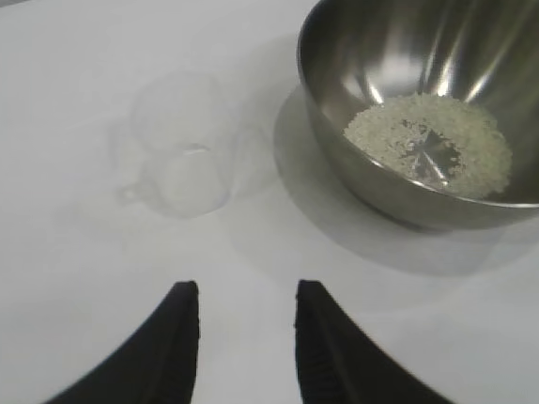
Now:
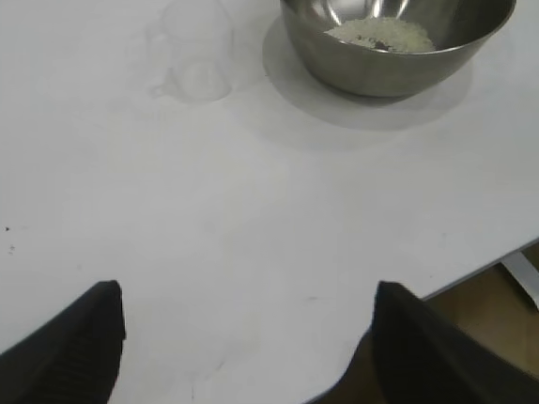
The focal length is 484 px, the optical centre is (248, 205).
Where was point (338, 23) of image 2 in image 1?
[378, 101]
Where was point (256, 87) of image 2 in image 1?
[265, 194]
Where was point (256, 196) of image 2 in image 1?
[259, 384]
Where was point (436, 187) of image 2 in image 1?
[523, 380]
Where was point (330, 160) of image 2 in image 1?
[366, 322]
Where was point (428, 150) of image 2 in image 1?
[507, 312]
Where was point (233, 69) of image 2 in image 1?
[234, 163]
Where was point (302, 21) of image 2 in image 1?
[338, 133]
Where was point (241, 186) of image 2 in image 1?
[238, 364]
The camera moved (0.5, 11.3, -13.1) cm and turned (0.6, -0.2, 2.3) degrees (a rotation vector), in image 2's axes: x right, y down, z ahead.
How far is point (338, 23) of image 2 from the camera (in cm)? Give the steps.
Same point in image 1: (378, 101)
Lens distortion: small
With the camera's turn undone = (378, 101) rotated by (-0.6, 0.2, -2.3) degrees = (375, 101)
Shift in y = 101 - 23 = 78 px
Pixels from centre = 101 - 205 = -104 px
Depth = (focal length * move down - pixels from centre * move ahead) / shift = (484 * 11.3 - (-104) * (-13.1)) / 78 = (5469.2 - 1362.4) / 78 = 4106.8 / 78 = 52.7 cm
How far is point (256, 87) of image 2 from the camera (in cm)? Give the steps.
Same point in image 1: (265, 194)
Lens distortion: small
With the camera's turn undone = (265, 194) rotated by (-0.6, 0.2, -2.3) degrees = (266, 198)
Shift in y = 198 - 87 = 111 px
Pixels from centre = 198 - 205 = -7 px
Depth = (focal length * move down - pixels from centre * move ahead) / shift = (484 * 11.3 - (-7) * (-13.1)) / 111 = (5469.2 - 91.7) / 111 = 5377.5 / 111 = 48.4 cm
